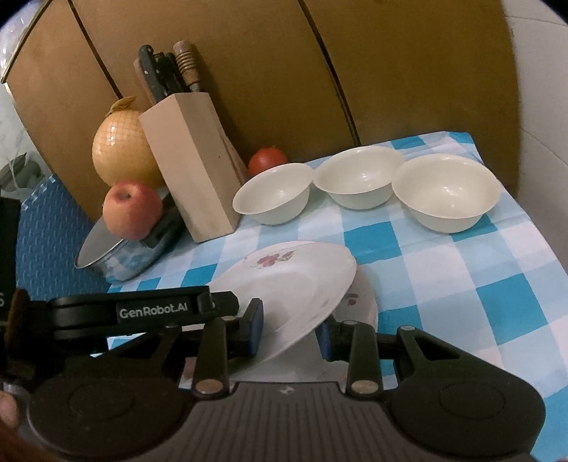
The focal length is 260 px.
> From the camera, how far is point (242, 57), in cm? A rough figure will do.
around 34 centimeters
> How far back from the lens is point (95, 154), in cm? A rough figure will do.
around 33 centimeters
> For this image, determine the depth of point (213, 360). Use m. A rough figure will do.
around 0.07 meters
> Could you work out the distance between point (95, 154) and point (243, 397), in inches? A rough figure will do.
around 18 inches
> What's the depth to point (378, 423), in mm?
around 43 millimeters
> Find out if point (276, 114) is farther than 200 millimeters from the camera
yes
